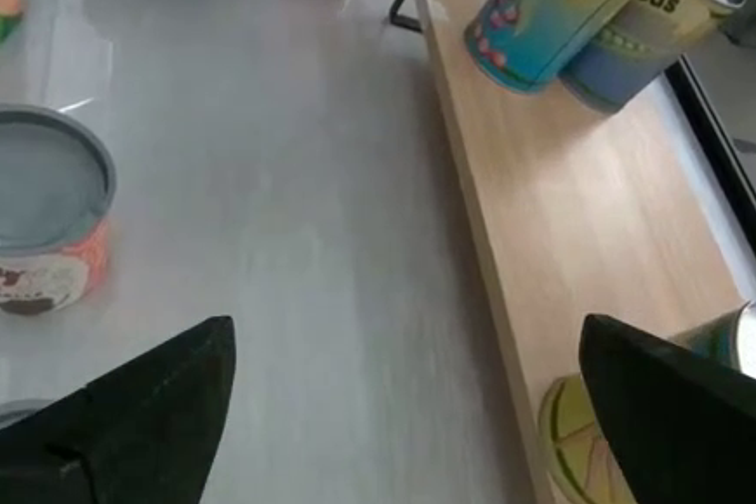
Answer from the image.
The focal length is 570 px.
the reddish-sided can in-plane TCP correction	Left by 13.8 cm, up by 0.2 cm.
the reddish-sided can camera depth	20.1 cm.
